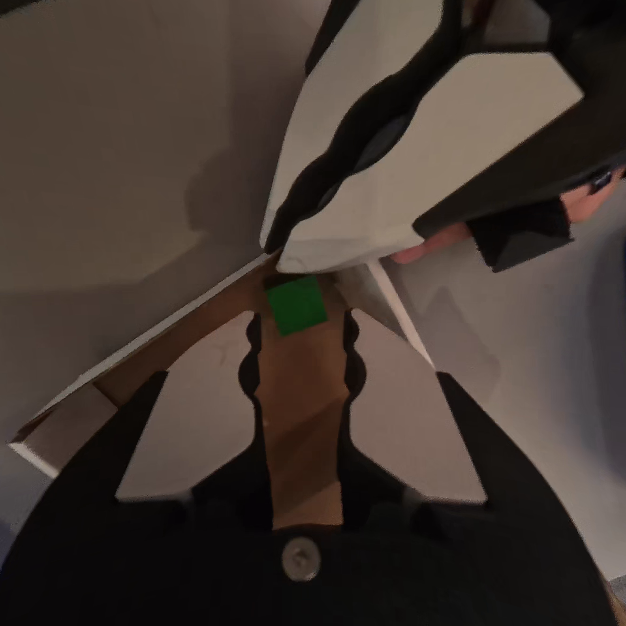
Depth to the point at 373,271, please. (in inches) 4.7 inches
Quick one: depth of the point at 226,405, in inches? 3.1 inches
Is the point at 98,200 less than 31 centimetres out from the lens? yes
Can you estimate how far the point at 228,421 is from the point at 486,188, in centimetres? 8.3 centimetres
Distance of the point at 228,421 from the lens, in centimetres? 7.4 centimetres
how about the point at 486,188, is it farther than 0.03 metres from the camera yes
